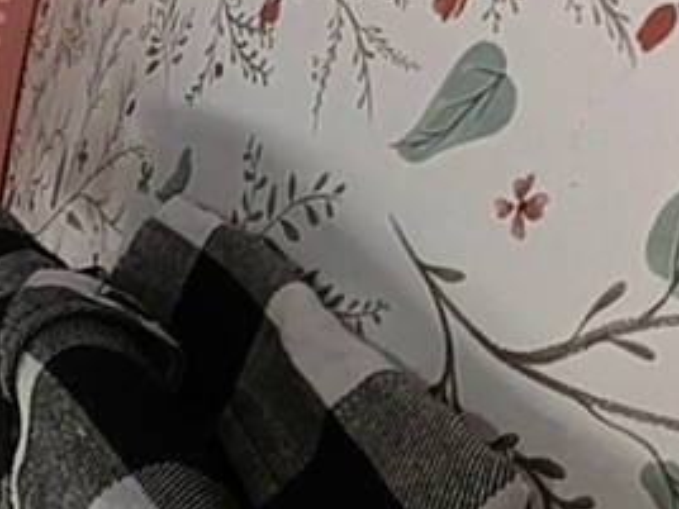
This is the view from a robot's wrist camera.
Q: Say the depth of the spot at pixel (604,219).
A: 12.8 cm.
Q: Identify whichever of the spot at pixel (614,257) and the spot at pixel (485,201) lies farther from the camera.
A: The spot at pixel (485,201).
Q: Give me the depth of the spot at pixel (353,51).
A: 19.2 cm.
Q: Of the two, the spot at pixel (130,381) and the spot at pixel (338,282), which is closest to the camera?
A: The spot at pixel (130,381).
